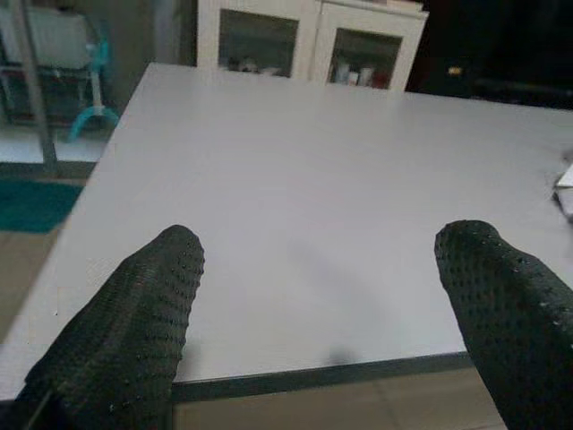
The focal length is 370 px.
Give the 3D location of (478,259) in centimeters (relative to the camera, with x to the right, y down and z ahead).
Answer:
(4.4, 1.0, 8.2)

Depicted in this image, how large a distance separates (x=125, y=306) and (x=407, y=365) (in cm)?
18.9

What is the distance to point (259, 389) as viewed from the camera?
0.19 metres

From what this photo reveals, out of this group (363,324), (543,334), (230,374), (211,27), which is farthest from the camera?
(211,27)

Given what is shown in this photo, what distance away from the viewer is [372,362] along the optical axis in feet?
0.65

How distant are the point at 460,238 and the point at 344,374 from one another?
0.446 feet

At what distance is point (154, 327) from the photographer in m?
0.07

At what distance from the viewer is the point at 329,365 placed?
0.633 ft

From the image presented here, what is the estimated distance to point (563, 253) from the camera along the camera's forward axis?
0.33m

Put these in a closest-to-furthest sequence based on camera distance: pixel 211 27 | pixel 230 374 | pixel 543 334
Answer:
1. pixel 543 334
2. pixel 230 374
3. pixel 211 27

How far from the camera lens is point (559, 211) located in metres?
0.40

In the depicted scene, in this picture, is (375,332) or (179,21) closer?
(375,332)

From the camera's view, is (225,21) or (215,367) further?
(225,21)

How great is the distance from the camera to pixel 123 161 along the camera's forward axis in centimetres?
35.4

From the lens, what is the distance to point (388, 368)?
8.14 inches

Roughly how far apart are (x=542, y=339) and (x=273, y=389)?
158 mm

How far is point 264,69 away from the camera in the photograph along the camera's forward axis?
3.820 feet

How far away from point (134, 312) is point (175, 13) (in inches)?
52.07

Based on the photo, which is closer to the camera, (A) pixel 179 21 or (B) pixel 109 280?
(B) pixel 109 280

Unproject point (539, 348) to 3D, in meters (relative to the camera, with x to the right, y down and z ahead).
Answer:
(0.044, 0.023, 0.062)

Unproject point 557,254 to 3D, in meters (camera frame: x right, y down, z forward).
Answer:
(0.244, 0.034, 0.321)

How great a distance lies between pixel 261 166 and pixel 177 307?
315mm

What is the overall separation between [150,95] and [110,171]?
0.853 ft
